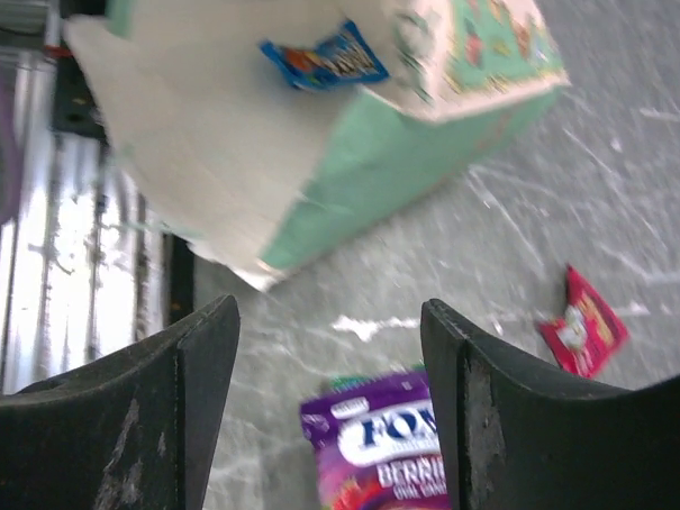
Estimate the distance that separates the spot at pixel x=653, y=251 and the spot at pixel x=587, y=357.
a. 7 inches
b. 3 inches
a
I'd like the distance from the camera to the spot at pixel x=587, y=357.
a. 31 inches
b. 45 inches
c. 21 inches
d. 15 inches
d
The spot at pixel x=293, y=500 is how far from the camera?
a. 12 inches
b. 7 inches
a
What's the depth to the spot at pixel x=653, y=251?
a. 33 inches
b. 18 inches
b
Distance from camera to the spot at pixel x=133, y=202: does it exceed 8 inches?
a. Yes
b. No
a
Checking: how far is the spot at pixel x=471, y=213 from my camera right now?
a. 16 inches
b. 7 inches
a
